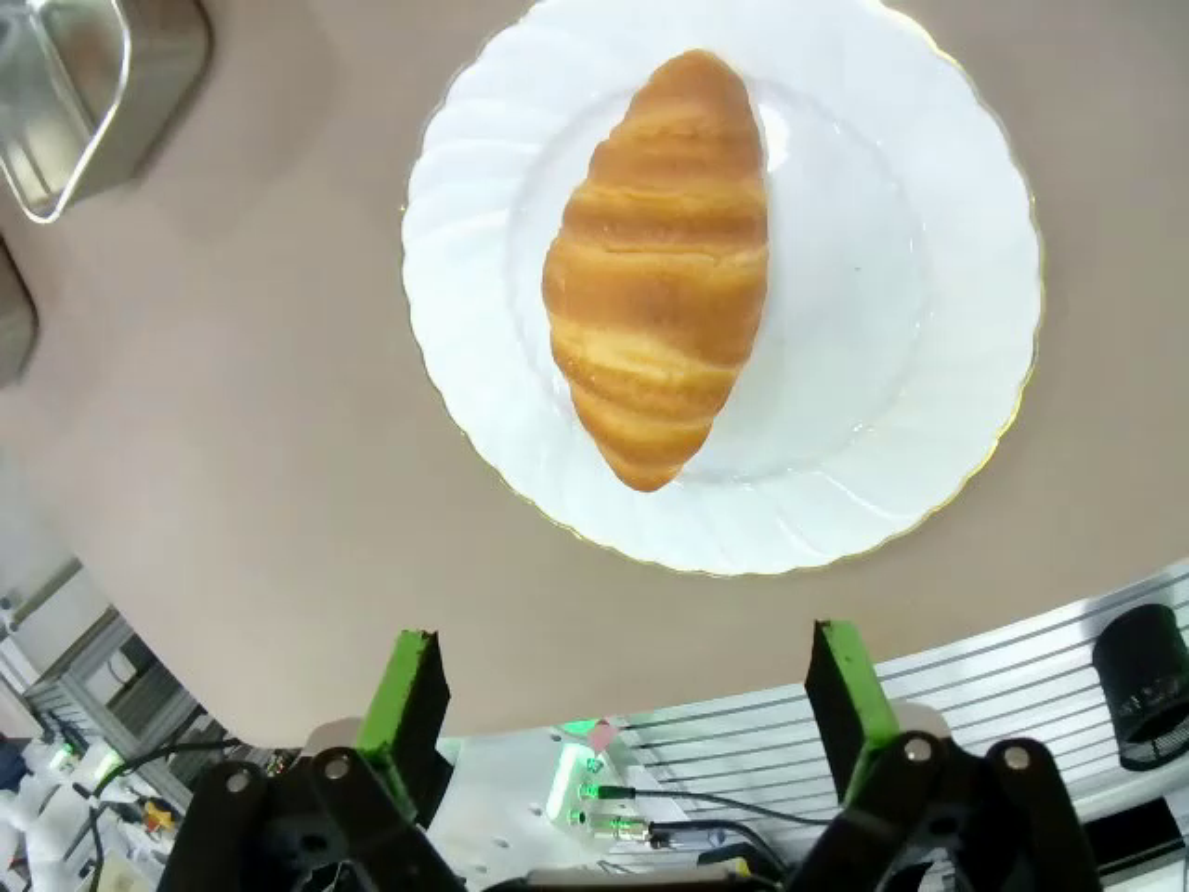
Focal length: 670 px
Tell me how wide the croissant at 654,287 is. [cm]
6.6 centimeters.

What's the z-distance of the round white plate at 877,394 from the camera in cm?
21.5 centimeters.

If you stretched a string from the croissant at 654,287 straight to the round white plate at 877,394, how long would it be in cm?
9.2 centimeters.

